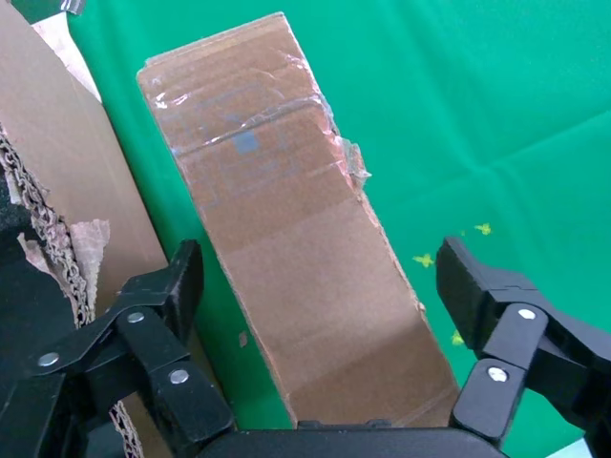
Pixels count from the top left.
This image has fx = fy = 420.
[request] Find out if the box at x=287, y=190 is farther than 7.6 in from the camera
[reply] no
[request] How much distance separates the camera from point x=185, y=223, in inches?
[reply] 14.1
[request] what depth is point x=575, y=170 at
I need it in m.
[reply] 0.383
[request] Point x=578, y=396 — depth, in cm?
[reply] 10.3
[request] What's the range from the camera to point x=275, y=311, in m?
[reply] 0.134
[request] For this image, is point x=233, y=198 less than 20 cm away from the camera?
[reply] yes
